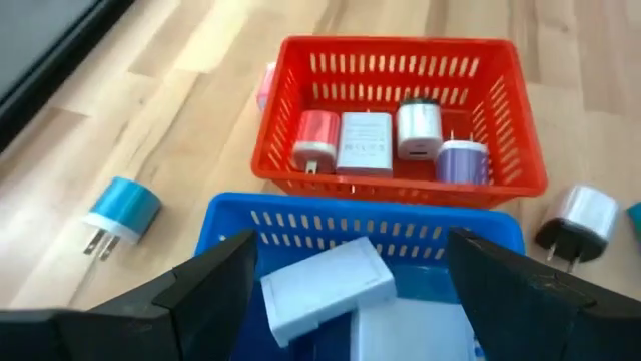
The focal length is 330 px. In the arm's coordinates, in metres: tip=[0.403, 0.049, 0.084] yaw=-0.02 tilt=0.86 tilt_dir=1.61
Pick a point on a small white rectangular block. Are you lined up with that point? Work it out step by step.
Small white rectangular block: pixel (339, 281)
Where the gripper would land, going straight down: (352, 276)
Gap right in the image ≈ -0.007 m
Gap up in the image ≈ -0.002 m
Image right, in the arm's axes = (cos(yaw), sin(yaw)) = (cos(-0.02), sin(-0.02)) = (1.000, -0.020)
Image up, in the arm's axes = (-sin(yaw), cos(yaw)) = (0.020, 1.000)
Move = gap right × image right + gap up × image up = -0.007 × (1.000, -0.020) + (-0.002) × (0.020, 1.000) = (-0.007, -0.002) m
New position = tip + move = (0.403, 0.049) + (-0.007, -0.002) = (0.396, 0.047) m
Length of the move = √((-0.007)² + (-0.002)²) = 0.007 m
Lined up (within 0.02 m)? 0.007 < 0.02, so yes
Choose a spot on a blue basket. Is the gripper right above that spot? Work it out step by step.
Blue basket: pixel (303, 225)
Where the gripper would land, going straight down: (352, 276)
Gap right in the image ≈ -0.026 m
Gap up in the image ≈ 0.030 m
Image right, in the arm's axes = (cos(yaw), sin(yaw)) = (cos(-0.02), sin(-0.02)) = (1.000, -0.020)
Image up, in the arm's axes = (-sin(yaw), cos(yaw)) = (0.020, 1.000)
Move = gap right × image right + gap up × image up = -0.026 × (1.000, -0.020) + 0.030 × (0.020, 1.000) = (-0.025, 0.031) m
New position = tip + move = (0.403, 0.049) + (-0.025, 0.031) = (0.378, 0.080) m
Length of the move = √((-0.025)² + 0.031²) = 0.040 m
Lined up (within 0.02 m)? 0.040 ≥ 0.02, so no
